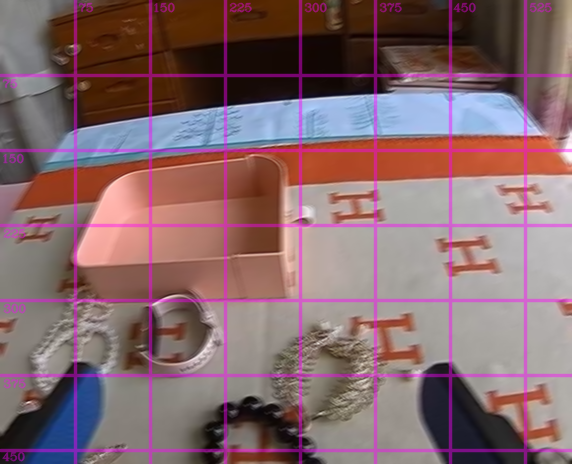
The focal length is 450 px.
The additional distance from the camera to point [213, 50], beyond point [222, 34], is 294 millimeters.
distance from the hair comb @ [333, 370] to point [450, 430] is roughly 209 millimeters
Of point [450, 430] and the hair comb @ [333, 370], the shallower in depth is point [450, 430].
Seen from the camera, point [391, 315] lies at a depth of 326 millimeters.
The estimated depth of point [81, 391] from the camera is 98 millimeters.
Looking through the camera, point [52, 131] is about 1292 millimeters away.
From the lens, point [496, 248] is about 361 millimeters away.
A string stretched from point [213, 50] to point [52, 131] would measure 602 millimeters.
